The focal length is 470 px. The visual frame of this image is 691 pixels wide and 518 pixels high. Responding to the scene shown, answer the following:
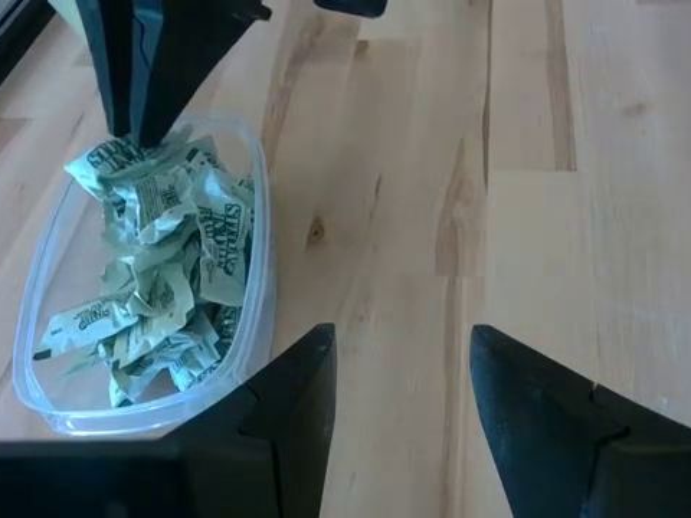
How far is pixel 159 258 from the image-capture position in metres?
0.19

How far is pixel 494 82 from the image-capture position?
270 mm

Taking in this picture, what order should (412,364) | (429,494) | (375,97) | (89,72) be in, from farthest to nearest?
(89,72) → (375,97) → (412,364) → (429,494)

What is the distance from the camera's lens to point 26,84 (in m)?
0.35

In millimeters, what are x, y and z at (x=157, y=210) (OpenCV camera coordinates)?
(-77, -20, 194)

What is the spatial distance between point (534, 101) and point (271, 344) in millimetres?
194

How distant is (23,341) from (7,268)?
10.3 centimetres

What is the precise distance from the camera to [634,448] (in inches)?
2.12

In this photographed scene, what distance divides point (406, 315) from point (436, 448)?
2.22 inches

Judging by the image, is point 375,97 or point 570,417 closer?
point 570,417

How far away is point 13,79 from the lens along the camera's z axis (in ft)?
1.17

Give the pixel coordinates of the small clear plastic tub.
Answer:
(259, 189)

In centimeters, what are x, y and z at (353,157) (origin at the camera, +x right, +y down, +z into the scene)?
(0.5, -5.6, 26.0)

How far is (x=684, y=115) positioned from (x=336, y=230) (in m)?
0.19

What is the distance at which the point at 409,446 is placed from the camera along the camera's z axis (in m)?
0.18

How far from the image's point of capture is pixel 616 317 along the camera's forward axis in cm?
18.9

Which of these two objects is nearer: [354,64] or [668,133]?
[668,133]

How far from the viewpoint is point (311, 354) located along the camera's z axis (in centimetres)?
8.8
